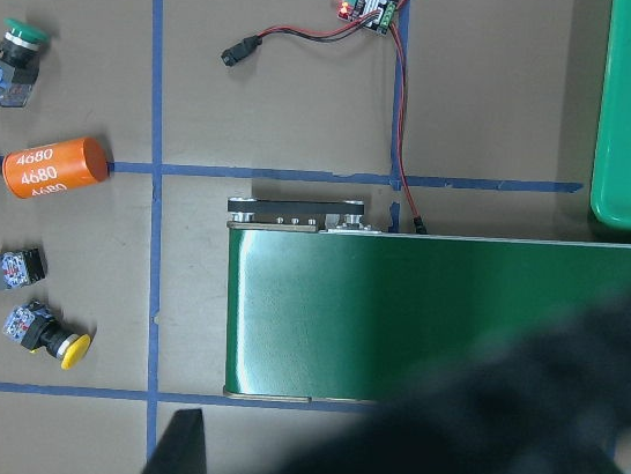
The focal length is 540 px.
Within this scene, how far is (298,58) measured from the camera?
1.712 feet

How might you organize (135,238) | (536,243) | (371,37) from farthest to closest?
(135,238), (371,37), (536,243)

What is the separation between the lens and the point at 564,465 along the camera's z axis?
127 mm

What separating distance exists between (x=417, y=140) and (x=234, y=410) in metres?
0.337

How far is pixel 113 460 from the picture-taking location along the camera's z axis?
58.1 cm

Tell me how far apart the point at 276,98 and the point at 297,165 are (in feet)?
0.226

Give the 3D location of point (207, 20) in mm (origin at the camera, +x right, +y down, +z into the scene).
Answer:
(-106, -212, 521)

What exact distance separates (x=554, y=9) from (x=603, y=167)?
15.8cm

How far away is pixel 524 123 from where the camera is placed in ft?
1.708

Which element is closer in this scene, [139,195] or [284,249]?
[284,249]

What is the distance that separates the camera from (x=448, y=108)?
0.522 meters

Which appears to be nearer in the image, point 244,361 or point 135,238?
point 244,361

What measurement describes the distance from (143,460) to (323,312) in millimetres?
276

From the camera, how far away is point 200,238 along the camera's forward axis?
548 millimetres

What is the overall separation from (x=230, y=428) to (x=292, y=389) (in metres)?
0.128

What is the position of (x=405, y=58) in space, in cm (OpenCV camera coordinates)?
(8.7, -17.4, 51.7)

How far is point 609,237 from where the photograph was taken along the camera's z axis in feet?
1.740

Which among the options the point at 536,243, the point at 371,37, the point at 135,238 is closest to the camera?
the point at 536,243

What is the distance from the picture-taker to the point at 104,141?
541mm

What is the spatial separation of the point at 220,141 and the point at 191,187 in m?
0.055

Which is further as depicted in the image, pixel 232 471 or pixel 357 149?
pixel 232 471

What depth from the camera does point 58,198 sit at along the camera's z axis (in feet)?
1.805

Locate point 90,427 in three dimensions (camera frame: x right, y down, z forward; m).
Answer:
(-0.239, 0.203, 0.578)
